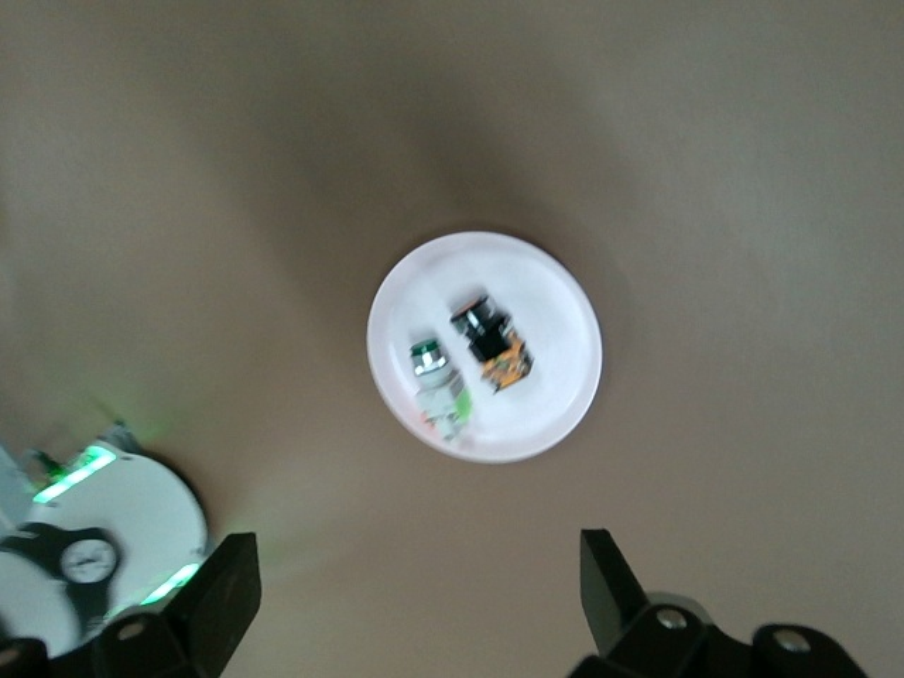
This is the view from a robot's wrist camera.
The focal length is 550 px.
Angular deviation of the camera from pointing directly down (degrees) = 25
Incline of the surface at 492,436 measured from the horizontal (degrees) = 12
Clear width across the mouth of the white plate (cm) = 17
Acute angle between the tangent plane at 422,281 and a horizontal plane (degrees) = 14
